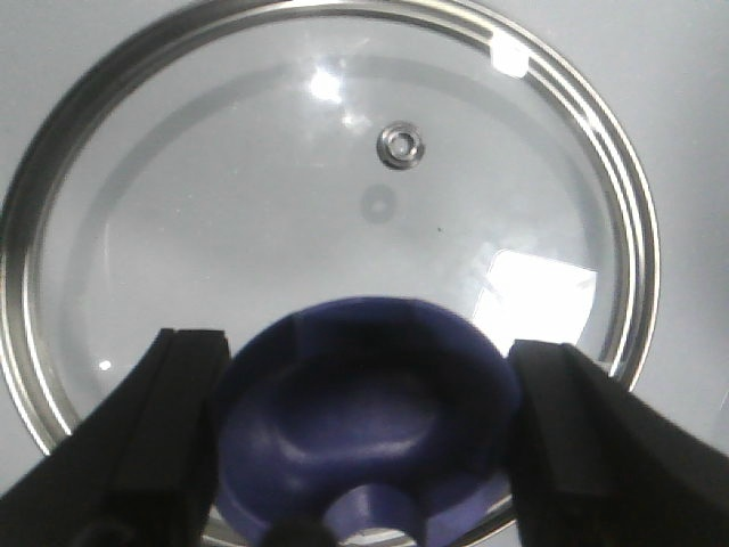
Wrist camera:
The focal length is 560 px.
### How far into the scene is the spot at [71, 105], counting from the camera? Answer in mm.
143 mm.

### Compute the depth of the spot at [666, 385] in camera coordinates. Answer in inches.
7.2 in.

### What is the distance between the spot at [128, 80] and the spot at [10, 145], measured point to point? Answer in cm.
3.7 cm.

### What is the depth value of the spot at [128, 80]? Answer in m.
0.146 m.

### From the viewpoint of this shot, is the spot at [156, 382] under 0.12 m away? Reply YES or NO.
YES.

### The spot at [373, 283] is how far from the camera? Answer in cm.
17.7 cm.

